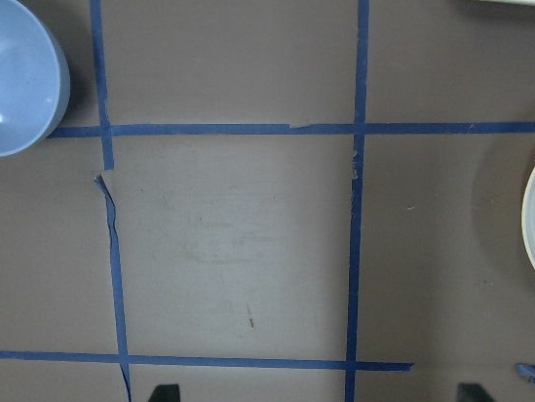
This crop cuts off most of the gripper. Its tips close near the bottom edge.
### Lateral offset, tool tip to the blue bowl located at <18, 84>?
Probably 258 mm left.

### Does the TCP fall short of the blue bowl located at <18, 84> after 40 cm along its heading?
No

